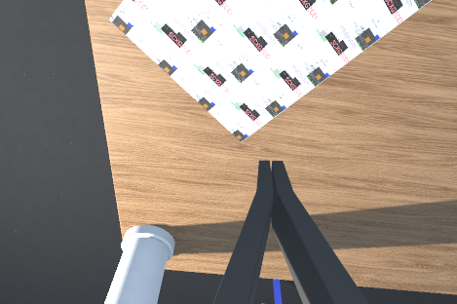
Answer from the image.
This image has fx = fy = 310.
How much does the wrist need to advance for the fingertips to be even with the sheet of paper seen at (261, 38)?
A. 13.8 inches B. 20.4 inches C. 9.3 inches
C
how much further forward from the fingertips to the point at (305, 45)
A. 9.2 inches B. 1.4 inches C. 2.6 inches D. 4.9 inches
A
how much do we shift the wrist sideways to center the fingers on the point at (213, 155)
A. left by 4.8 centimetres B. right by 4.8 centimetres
A
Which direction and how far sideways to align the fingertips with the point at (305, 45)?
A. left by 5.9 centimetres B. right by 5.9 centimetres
B
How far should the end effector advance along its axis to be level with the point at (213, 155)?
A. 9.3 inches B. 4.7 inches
A
